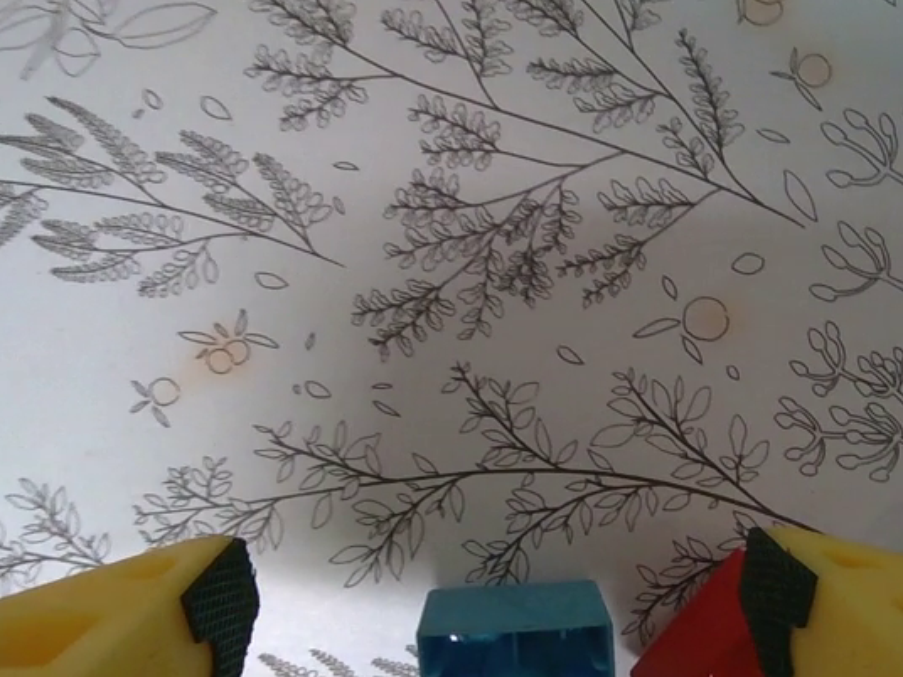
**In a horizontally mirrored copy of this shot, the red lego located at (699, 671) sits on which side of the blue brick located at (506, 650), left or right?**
Left

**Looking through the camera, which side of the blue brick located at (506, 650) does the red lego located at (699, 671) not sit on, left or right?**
Left

